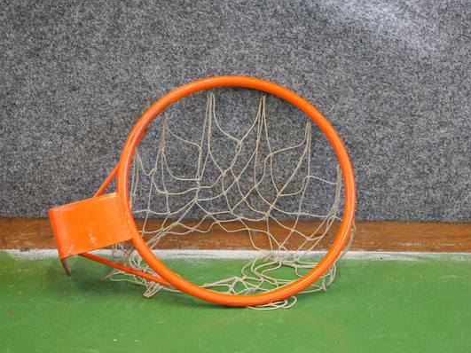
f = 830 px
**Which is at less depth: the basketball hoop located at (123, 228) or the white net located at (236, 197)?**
the basketball hoop

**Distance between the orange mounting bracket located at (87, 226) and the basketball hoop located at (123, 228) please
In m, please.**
0.07 m

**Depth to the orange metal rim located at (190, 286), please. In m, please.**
1.61 m

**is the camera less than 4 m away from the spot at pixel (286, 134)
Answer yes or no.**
yes

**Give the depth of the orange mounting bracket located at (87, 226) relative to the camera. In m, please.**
1.59 m

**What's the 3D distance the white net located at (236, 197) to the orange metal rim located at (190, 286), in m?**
0.29 m

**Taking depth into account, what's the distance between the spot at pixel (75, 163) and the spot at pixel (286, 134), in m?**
0.46 m

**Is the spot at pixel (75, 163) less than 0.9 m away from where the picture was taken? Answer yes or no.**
no

